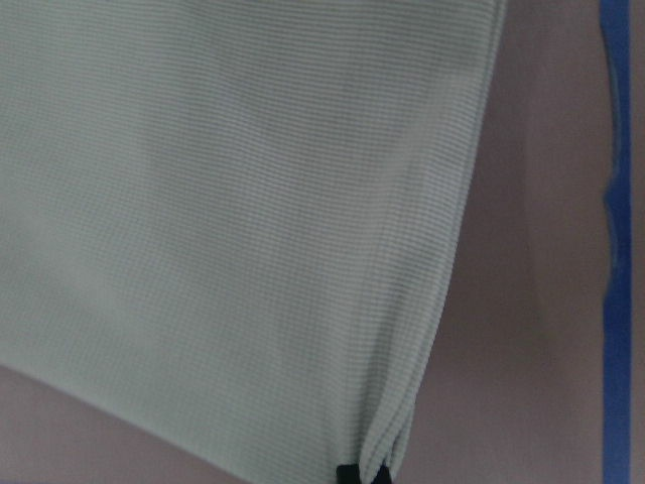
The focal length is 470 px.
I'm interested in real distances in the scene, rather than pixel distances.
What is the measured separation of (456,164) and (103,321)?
0.161m

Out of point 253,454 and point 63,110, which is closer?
point 253,454

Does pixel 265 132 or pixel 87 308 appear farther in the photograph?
pixel 87 308

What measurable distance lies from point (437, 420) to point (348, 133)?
12.4 centimetres

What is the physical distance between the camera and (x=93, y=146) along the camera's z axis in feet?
0.665

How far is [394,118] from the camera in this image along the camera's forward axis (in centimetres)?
17.2

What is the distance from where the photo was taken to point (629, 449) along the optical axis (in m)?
0.182

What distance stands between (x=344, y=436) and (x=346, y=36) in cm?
14.5

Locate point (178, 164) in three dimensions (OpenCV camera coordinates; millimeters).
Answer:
(-60, -31, 192)

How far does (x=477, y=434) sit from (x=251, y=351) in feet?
0.326

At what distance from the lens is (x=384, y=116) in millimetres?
173

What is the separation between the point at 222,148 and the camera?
18.6 cm

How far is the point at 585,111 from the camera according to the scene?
0.558ft

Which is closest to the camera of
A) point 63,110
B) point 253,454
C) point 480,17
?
point 480,17

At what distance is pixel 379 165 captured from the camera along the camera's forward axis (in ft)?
0.569

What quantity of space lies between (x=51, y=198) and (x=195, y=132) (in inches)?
3.00

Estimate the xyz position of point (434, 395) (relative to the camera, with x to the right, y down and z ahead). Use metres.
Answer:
(0.046, 0.065, 0.195)

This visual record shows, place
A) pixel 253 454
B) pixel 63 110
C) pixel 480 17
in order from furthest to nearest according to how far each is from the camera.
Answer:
pixel 63 110 → pixel 253 454 → pixel 480 17

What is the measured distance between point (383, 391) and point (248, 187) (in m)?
0.092

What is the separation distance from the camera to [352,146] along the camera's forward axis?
0.176 m

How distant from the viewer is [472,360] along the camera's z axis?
19.0cm

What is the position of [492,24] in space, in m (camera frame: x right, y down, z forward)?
(0.059, -0.076, 0.164)
